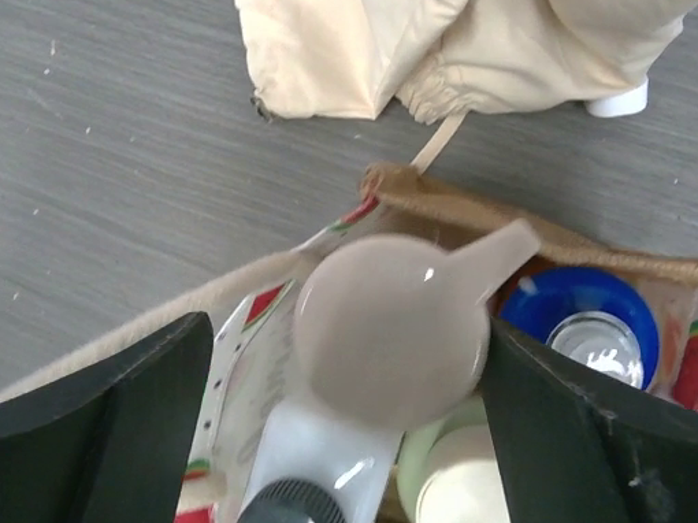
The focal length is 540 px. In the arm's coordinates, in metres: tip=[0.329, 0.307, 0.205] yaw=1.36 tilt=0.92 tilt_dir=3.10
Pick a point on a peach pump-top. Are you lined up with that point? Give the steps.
Peach pump-top: pixel (390, 332)
Going straight down, the gripper lands at: (340, 326)
Error right in the picture: about 0.016 m
Error up in the picture: about 0.000 m
Picture right, in the arm's axes = (cos(yaw), sin(yaw)) = (cos(1.36), sin(1.36)) = (0.209, 0.978)
Picture up, in the arm's axes = (-sin(yaw), cos(yaw)) = (-0.978, 0.209)
Move = error right * picture right + error up * picture up = 0.016 * (0.209, 0.978) + 0.000 * (-0.978, 0.209) = (0.003, 0.016) m
Goal = tip + move = (0.329, 0.307) + (0.003, 0.016) = (0.332, 0.323) m
Distance to move = sqrt(0.003^2 + 0.016^2) = 0.016 m
Lined up (within 0.02 m)? 0.016 < 0.02, so yes
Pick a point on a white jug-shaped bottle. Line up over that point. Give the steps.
White jug-shaped bottle: pixel (314, 468)
Going straight down, the gripper lands at: (340, 326)
Error right in the picture: about -0.017 m
Error up in the picture: about -0.051 m
Picture right, in the arm's axes = (cos(yaw), sin(yaw)) = (cos(1.36), sin(1.36)) = (0.209, 0.978)
Picture up, in the arm's axes = (-sin(yaw), cos(yaw)) = (-0.978, 0.209)
Move = error right * picture right + error up * picture up = -0.017 * (0.209, 0.978) + (-0.051) * (-0.978, 0.209) = (0.046, -0.027) m
Goal = tip + move = (0.329, 0.307) + (0.046, -0.027) = (0.375, 0.280) m
Distance to move = sqrt(0.046^2 + (-0.027)^2) = 0.053 m
Already lined up (within 0.02 m)? 0.053 >= 0.02, so no
